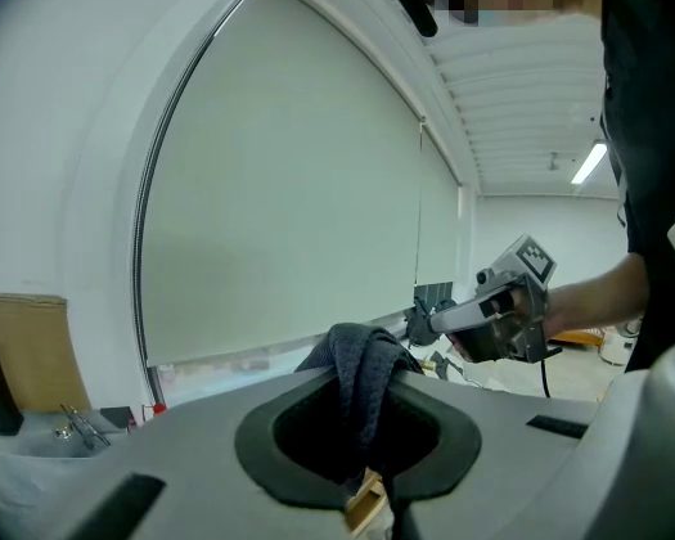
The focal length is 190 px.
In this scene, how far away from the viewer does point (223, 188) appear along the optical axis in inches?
22.16

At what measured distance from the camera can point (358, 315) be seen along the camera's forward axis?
1.092 metres

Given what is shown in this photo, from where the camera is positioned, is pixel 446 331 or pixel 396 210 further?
pixel 396 210

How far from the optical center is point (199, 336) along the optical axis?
21.16 inches

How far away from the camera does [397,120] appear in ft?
4.312

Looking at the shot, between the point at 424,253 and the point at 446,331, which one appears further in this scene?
the point at 424,253

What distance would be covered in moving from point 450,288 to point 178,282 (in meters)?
3.325

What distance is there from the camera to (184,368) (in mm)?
779

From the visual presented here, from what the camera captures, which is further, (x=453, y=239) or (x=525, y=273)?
(x=453, y=239)

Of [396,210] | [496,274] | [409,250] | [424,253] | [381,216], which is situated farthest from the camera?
[424,253]

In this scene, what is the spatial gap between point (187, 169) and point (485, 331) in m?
0.808

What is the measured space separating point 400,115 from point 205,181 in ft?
5.380

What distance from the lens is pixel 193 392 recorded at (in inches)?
29.52

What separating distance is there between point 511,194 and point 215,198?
468.2 cm

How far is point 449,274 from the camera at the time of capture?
253.7 cm

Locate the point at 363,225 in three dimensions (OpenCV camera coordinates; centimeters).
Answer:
(14.4, -25.2, 107.4)

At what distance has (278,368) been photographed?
3.243ft

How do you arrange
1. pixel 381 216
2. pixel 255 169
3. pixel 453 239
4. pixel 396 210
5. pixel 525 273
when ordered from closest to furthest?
pixel 525 273, pixel 255 169, pixel 381 216, pixel 396 210, pixel 453 239

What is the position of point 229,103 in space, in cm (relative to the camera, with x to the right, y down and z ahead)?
(-39.5, -59.4, 51.8)

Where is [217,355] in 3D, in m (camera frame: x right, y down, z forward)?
(-0.409, 0.290, 0.577)

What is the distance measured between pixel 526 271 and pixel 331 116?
3.514 feet

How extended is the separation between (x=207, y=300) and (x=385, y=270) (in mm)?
1023

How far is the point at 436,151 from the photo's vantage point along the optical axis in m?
1.986
